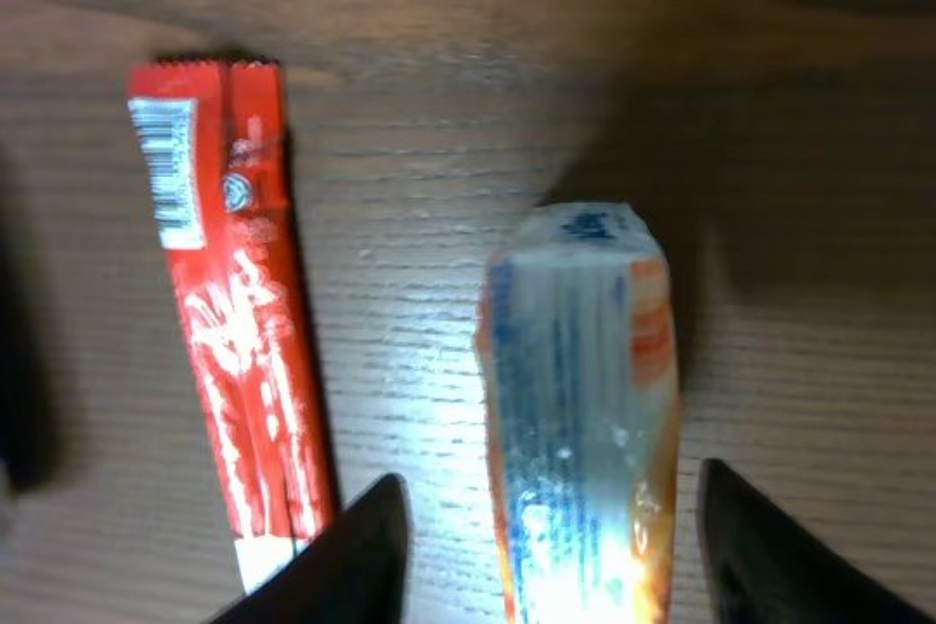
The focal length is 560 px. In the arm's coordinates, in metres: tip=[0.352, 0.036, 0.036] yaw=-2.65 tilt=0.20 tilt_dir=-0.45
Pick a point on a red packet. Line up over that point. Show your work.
Red packet: pixel (205, 104)
Where the gripper would land: (539, 515)
Error right in the picture ≈ -0.077 m
Error up in the picture ≈ 0.068 m
Picture right, in the arm's axes = (cos(yaw), sin(yaw)) = (cos(-2.65), sin(-2.65)) = (-0.882, -0.472)
Picture up, in the arm's axes = (-sin(yaw), cos(yaw)) = (0.472, -0.882)
Move = error right × picture right + error up × picture up = -0.077 × (-0.882, -0.472) + 0.068 × (0.472, -0.882) = (0.100, -0.024) m
Target = tip + move = (0.352, 0.036) + (0.100, -0.024) = (0.452, 0.012) m
Distance to move = √(0.100² + (-0.024)²) = 0.103 m
Lined up to begin with (within 0.02 m)? 0.103 ≥ 0.02, so no
